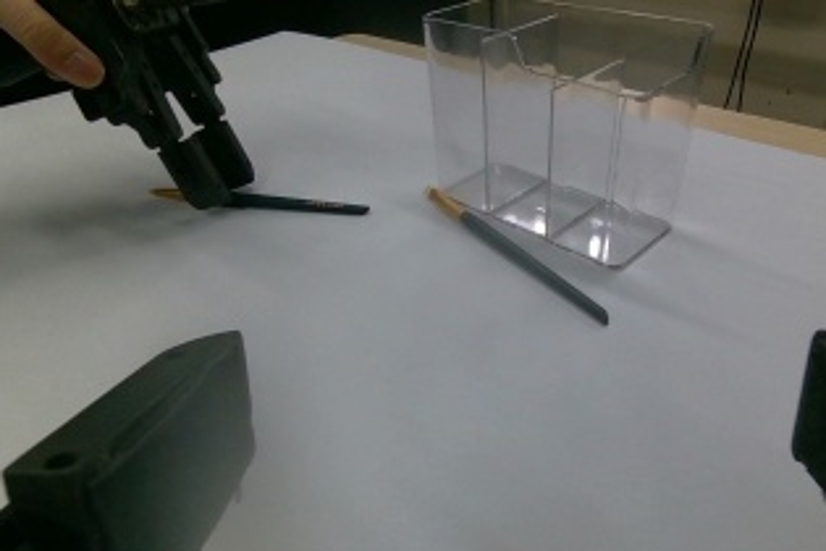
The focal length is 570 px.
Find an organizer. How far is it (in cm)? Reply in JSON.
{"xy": [567, 82], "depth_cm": 24.1}
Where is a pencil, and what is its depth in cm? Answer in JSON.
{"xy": [475, 224], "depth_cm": 30.7}
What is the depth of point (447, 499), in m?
0.186
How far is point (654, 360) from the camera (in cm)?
23.1
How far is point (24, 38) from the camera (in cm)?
25.4
